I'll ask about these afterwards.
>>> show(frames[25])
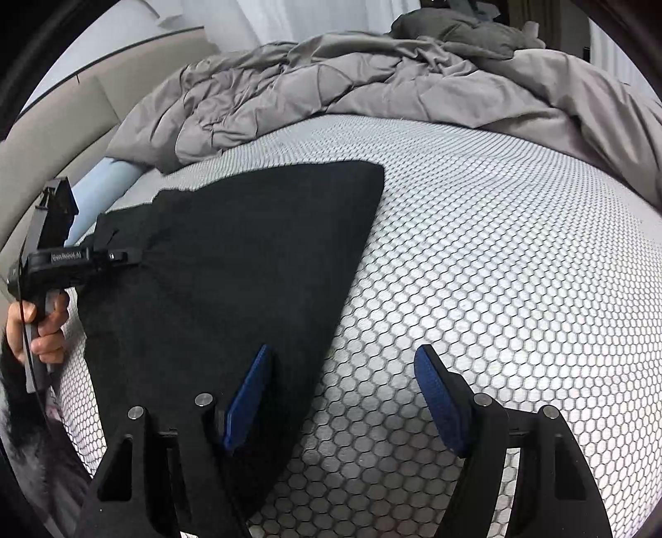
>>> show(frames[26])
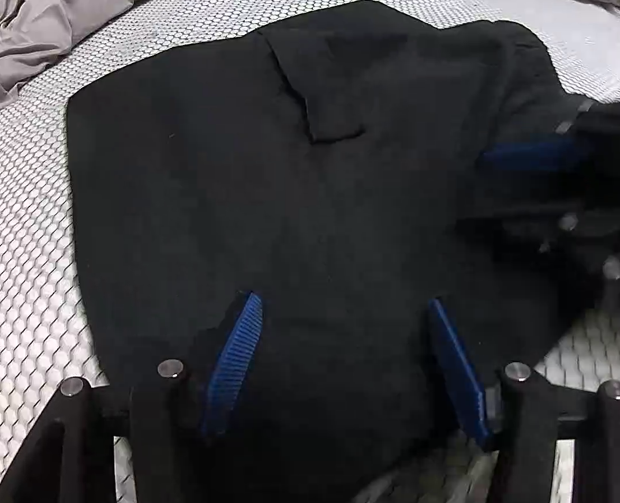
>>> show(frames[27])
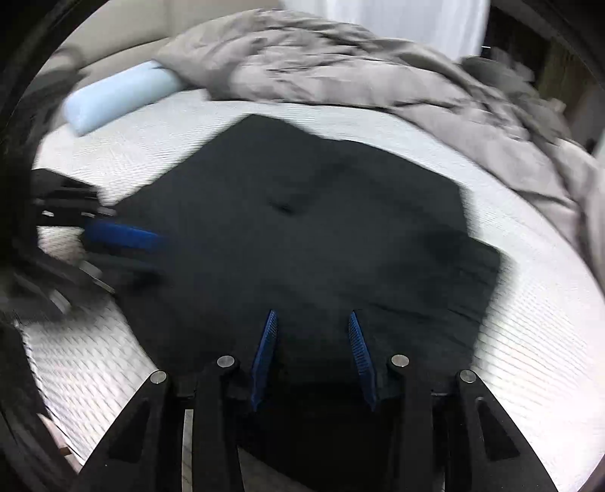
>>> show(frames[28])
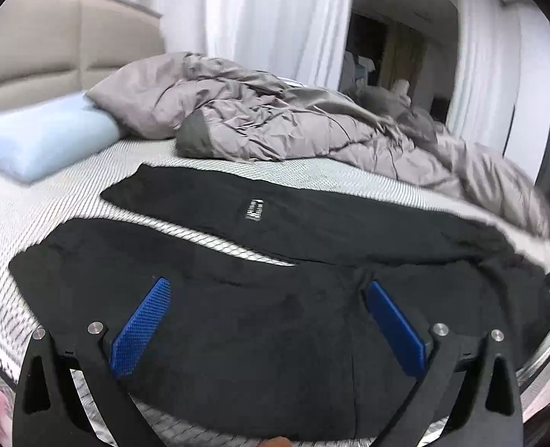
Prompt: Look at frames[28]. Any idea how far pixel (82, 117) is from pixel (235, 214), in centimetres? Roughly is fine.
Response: Looks like 56 cm.

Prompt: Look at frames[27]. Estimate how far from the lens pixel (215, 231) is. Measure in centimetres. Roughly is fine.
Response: Depth: 14 cm.

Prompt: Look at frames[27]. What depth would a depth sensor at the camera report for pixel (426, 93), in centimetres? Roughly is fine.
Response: Depth: 36 cm.

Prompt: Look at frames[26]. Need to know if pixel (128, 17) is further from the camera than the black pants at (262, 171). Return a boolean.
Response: true

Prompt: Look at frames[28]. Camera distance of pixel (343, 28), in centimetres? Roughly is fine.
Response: Approximately 123 cm.

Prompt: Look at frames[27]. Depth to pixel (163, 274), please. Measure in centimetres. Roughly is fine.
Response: 12 cm.

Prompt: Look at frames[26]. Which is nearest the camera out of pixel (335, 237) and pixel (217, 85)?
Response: That would be pixel (335, 237).

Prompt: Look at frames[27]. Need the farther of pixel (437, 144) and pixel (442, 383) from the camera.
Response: I think pixel (437, 144).

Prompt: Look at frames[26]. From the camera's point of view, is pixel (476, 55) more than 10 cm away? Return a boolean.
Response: true

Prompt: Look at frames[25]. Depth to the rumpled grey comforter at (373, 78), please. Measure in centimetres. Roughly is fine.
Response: 40 cm or so.

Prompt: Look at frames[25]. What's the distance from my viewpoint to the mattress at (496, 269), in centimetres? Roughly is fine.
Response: 16 cm from the camera.

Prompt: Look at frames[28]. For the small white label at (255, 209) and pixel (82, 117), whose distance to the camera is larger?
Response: pixel (82, 117)

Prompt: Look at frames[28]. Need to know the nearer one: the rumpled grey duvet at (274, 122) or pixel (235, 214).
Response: Closer: pixel (235, 214)

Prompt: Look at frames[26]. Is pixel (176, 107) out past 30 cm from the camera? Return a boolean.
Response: false

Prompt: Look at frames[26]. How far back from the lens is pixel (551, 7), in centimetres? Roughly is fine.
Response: 36 cm from the camera.

